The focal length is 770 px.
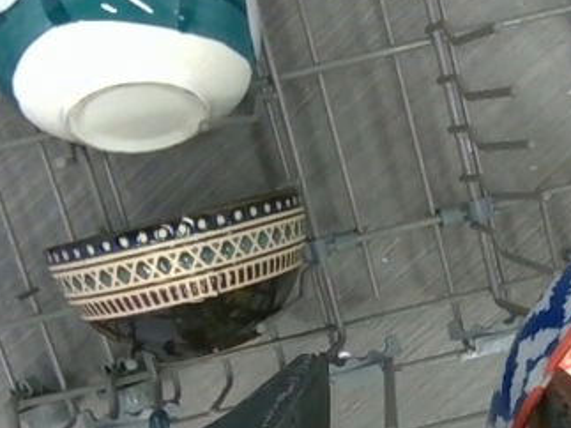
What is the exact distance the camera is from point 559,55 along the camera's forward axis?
413mm

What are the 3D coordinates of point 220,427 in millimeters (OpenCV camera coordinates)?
(-9, 29, 105)

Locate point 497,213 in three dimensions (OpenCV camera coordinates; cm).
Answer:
(12.1, -0.1, 42.7)

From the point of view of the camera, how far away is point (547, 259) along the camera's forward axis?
0.428m

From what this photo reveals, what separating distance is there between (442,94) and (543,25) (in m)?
0.068

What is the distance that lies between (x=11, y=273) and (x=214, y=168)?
128mm

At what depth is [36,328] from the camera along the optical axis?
0.464 m

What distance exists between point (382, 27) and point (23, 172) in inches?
8.28

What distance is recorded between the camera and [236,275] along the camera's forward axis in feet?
1.029

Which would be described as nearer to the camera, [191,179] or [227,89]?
[227,89]

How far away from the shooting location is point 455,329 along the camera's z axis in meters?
0.433

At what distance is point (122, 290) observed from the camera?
31.1 cm

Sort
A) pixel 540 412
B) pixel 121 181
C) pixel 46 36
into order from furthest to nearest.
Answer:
pixel 121 181 → pixel 46 36 → pixel 540 412

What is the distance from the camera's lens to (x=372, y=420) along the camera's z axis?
0.449 meters

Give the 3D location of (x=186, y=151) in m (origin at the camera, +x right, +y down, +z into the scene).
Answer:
(-0.052, -0.034, 0.442)

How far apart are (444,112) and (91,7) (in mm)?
202

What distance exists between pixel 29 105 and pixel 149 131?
4.6cm

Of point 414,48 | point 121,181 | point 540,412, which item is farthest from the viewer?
point 121,181

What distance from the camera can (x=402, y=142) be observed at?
0.428 meters

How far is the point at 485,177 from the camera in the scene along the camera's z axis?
42.6 cm

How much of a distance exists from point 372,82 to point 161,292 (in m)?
0.183

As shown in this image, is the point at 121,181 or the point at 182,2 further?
the point at 121,181

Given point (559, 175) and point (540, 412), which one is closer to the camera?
point (540, 412)
